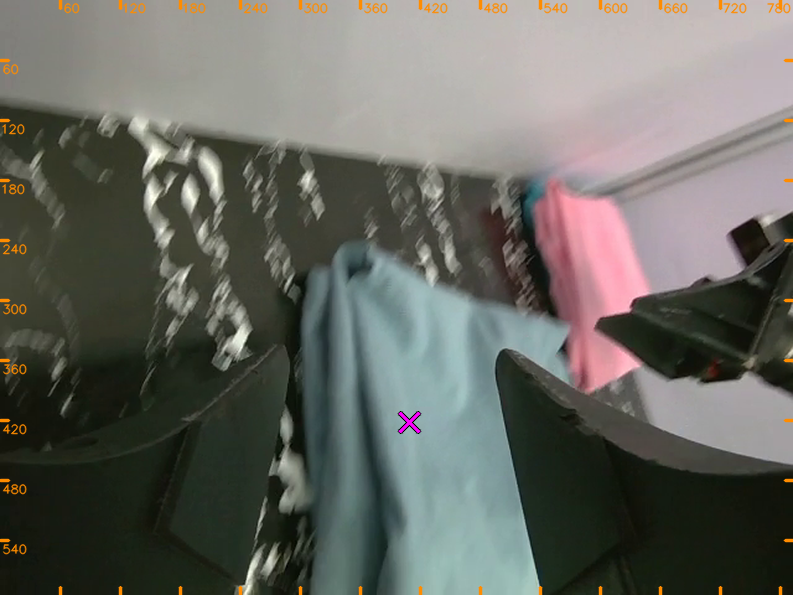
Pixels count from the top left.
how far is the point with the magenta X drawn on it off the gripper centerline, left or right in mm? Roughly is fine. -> right by 7 millimeters
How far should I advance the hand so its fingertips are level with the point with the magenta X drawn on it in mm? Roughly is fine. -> 29 millimeters
